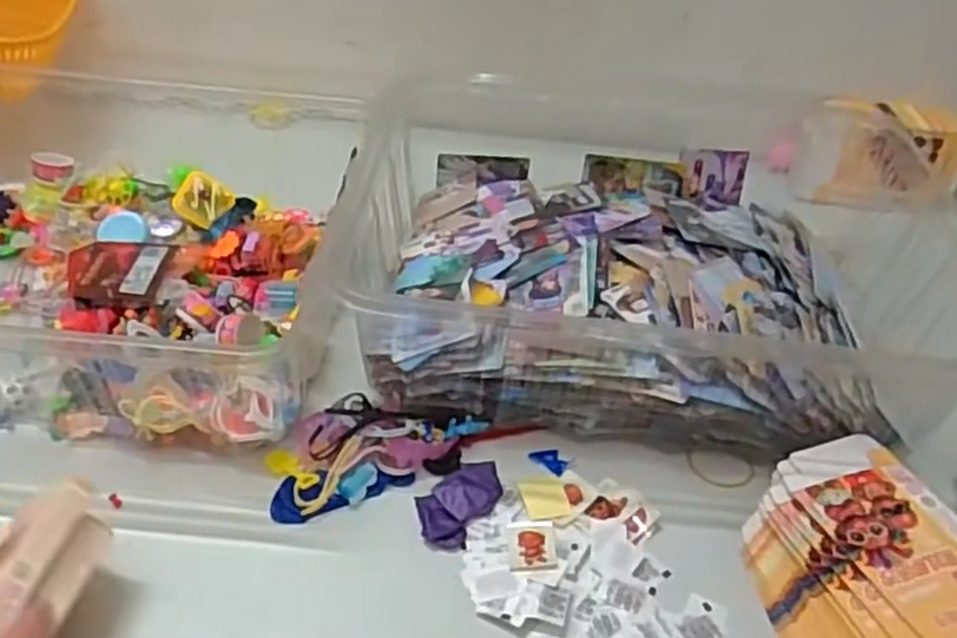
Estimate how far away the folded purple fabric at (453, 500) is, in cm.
54.4
